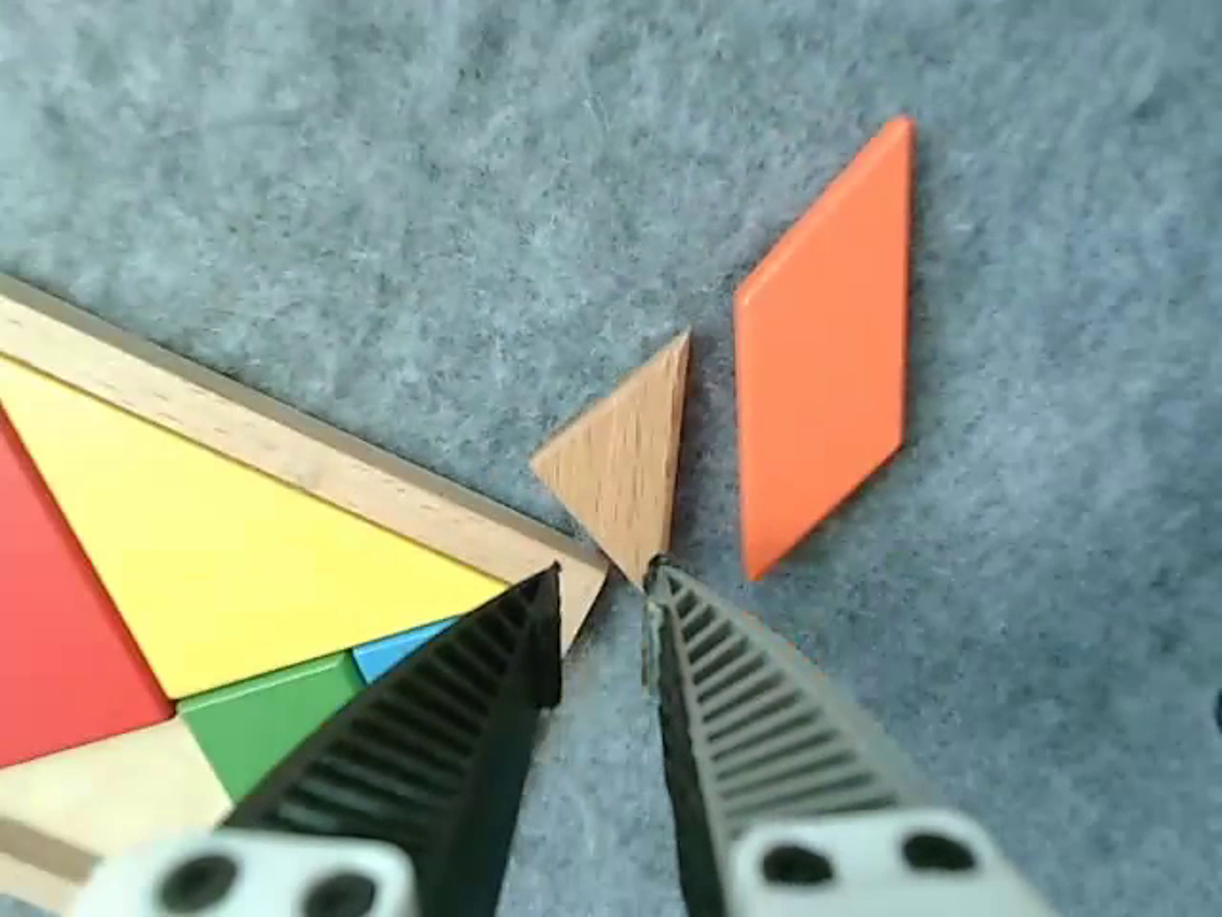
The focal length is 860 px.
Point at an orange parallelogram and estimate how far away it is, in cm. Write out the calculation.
Location: (821, 352)
Opposite edges: (736, 345), (908, 349)
Apparent span = √((908 − 736)² + (349 − 345)²) = 172 px
Real span ≈ 2.6 cm
Depth = focal length × real span / apparent span = 860 × 2.6 / 172 = 13.0 cm
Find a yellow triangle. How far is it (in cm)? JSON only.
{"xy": [251, 554], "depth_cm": 14.8}
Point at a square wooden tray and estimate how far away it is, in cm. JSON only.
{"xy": [289, 446], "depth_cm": 14.2}
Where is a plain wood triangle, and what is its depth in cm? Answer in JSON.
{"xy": [629, 461], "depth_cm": 13.7}
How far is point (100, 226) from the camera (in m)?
0.140
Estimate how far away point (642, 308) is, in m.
0.139
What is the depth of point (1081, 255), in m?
0.132
